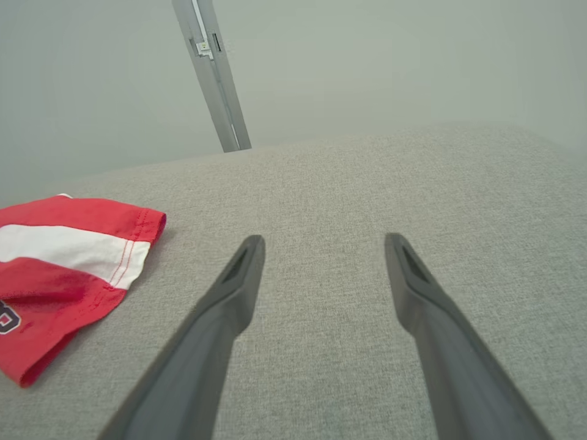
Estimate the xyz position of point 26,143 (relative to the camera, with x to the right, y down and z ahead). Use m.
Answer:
(-0.630, -0.180, 0.729)

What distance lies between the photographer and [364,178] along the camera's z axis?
0.311 meters

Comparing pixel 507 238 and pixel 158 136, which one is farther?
pixel 158 136

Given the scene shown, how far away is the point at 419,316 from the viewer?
0.259ft

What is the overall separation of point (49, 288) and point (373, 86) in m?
0.616

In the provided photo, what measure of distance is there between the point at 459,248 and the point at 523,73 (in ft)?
1.925

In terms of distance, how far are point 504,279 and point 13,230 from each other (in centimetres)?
35.9

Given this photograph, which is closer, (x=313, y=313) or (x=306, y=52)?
(x=313, y=313)

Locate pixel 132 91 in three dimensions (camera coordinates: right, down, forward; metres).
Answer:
(-0.338, -0.270, 0.649)

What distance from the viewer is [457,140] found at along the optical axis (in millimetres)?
352

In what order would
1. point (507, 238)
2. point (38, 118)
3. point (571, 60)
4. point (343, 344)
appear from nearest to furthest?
point (343, 344), point (507, 238), point (571, 60), point (38, 118)

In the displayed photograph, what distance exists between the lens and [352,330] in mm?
183

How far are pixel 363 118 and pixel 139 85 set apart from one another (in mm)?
478

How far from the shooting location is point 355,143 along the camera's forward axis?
1.275ft

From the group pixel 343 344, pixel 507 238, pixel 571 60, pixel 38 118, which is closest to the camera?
pixel 343 344

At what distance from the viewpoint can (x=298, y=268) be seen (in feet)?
0.739

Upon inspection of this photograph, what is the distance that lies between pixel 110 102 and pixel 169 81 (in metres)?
0.146

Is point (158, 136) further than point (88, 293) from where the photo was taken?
Yes

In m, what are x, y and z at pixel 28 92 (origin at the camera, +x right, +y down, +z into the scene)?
(-0.567, -0.273, 0.655)

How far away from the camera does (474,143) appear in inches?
13.41

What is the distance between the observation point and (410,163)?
325mm

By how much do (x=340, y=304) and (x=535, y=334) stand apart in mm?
114

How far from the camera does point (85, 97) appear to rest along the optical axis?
2.161 ft
